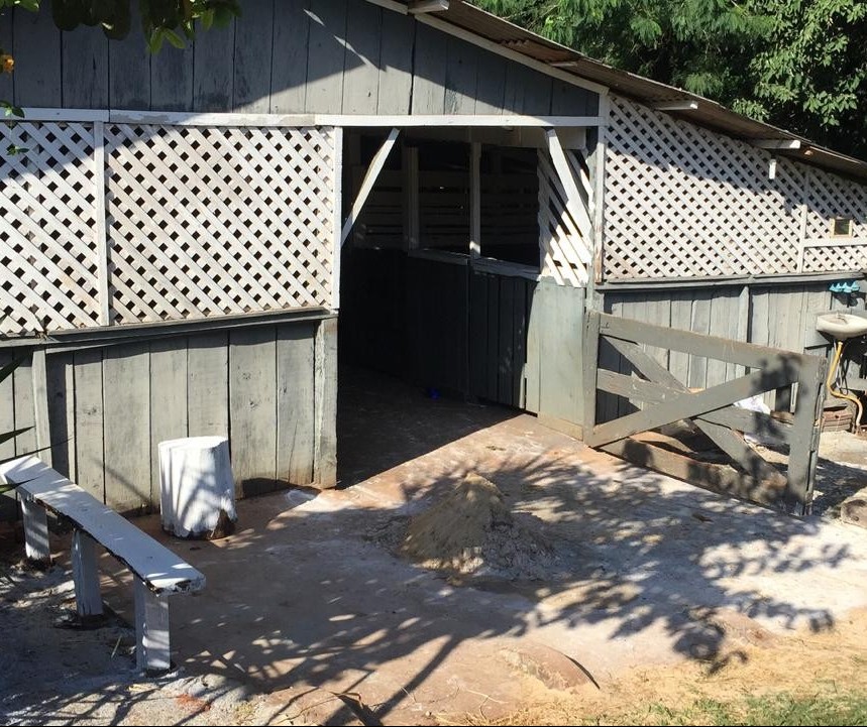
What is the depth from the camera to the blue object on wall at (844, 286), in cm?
1146.9
